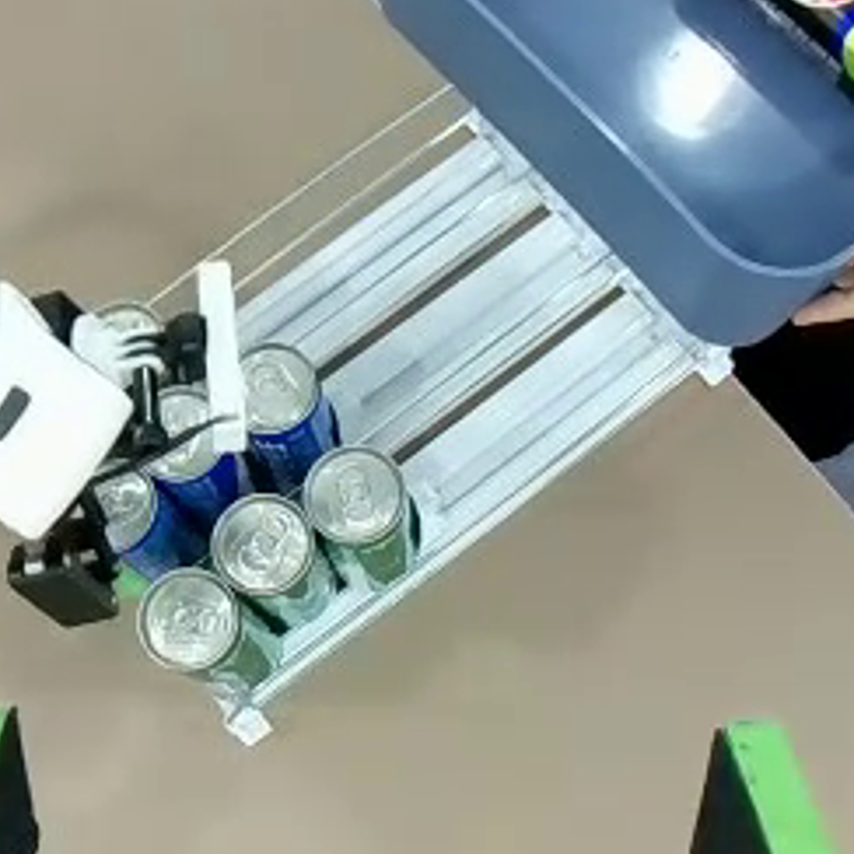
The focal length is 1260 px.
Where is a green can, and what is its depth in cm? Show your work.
Position in the image: (358, 502)
Opposite edges: (322, 537), (407, 495)
Size in the image = √((407 - 322)² + (537 - 495)²) = 95 px
Physical size ≈ 4.7 cm
Depth = focal length · physical size / size in the image = 1260 · 4.7 / 95 = 62.3 cm
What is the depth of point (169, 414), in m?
0.499
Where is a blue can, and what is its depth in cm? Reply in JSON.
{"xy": [288, 414], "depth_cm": 64.4}
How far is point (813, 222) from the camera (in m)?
0.555
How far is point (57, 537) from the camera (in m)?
0.535
